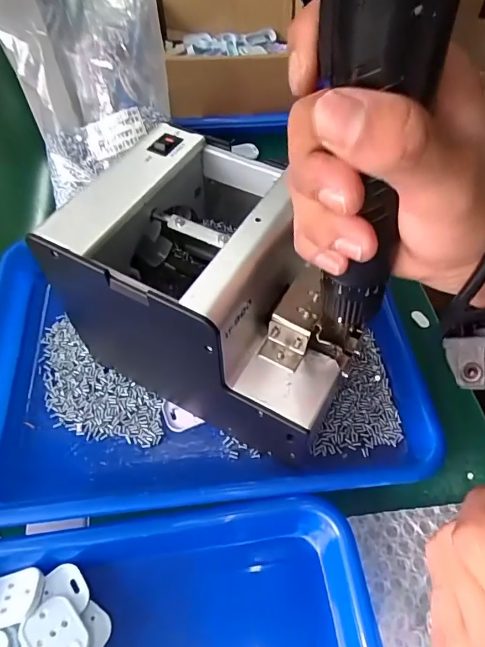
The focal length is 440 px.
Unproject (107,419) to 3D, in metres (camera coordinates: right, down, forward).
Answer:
(-0.102, 0.072, 0.332)

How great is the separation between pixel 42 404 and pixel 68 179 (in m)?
0.201

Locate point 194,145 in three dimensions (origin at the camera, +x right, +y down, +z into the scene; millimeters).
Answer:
(-31, -114, 285)

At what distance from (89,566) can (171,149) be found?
0.871 ft

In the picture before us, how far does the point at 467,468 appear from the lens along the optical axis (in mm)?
320

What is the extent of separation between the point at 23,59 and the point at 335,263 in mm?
327

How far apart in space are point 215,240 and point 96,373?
16.4 cm

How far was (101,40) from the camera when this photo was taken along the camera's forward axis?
370 mm

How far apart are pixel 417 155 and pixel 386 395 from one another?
0.239 metres

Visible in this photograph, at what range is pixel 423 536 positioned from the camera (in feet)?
0.936

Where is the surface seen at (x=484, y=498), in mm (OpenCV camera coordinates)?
(99, 72, 182)

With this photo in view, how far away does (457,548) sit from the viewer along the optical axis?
174 millimetres

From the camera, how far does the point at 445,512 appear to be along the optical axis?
11.57 inches

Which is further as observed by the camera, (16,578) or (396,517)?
(396,517)

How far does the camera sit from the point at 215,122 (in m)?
0.500

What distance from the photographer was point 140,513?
275 millimetres

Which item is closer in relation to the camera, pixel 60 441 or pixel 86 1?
pixel 60 441

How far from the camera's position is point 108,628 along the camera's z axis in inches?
10.22

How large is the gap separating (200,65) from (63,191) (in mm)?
205

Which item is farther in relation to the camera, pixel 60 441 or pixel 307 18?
pixel 60 441

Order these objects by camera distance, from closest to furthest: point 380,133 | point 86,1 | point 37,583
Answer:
point 380,133
point 37,583
point 86,1

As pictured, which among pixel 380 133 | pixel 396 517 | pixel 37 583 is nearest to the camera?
pixel 380 133

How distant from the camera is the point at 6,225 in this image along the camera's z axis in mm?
1994
